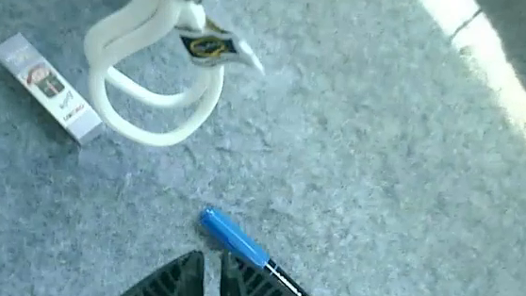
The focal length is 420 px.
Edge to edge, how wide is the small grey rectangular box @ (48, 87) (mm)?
16 mm
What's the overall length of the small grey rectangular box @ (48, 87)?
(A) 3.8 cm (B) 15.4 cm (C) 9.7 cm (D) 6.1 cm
D
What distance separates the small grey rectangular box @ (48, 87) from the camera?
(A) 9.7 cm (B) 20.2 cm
B
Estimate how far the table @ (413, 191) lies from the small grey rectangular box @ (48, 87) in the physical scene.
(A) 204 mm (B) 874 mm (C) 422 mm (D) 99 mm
A
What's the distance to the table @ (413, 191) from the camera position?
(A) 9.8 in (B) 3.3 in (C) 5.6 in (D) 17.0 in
A
